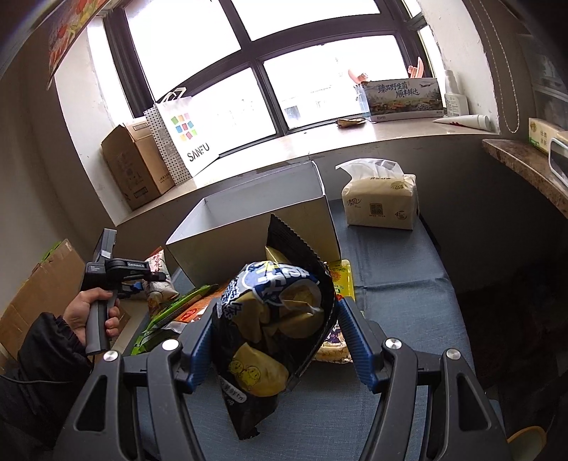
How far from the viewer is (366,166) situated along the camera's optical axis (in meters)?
0.356

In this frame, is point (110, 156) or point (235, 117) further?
point (235, 117)

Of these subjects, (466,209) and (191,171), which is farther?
(191,171)

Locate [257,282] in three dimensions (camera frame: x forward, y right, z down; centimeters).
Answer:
(9.9, -1.0, 1.7)

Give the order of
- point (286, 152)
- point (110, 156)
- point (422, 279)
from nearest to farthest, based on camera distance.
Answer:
point (422, 279)
point (286, 152)
point (110, 156)

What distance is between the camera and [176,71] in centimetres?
83.5

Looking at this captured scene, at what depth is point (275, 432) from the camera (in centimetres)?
16.9

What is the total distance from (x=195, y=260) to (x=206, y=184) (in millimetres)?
317

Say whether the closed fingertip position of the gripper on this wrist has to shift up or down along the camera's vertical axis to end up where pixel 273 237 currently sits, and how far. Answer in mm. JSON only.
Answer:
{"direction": "up", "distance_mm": 42}

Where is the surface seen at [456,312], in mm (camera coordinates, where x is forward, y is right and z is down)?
(198, 223, 84)

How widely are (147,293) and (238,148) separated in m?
0.925

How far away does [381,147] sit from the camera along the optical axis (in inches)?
16.78

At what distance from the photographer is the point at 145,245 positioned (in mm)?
835

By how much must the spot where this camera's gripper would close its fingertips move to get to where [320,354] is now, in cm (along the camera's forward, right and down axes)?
(7.3, 4.0, 7.6)

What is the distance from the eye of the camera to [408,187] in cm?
31.6

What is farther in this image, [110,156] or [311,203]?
[110,156]

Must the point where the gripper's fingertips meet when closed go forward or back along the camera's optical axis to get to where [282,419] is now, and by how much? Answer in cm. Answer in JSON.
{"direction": "forward", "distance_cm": 5.2}

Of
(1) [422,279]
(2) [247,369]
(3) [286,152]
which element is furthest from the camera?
(3) [286,152]

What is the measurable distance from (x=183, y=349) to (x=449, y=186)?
61.6 cm

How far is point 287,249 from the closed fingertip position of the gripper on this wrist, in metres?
0.034

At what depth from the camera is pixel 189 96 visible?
883mm

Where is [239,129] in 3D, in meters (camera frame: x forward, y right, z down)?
(1.025, -0.212, -0.614)

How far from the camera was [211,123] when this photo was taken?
3.335 feet

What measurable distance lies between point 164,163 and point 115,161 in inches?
10.03

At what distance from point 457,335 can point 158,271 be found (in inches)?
20.00

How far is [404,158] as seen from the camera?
423mm

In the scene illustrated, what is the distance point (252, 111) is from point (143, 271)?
96.2cm
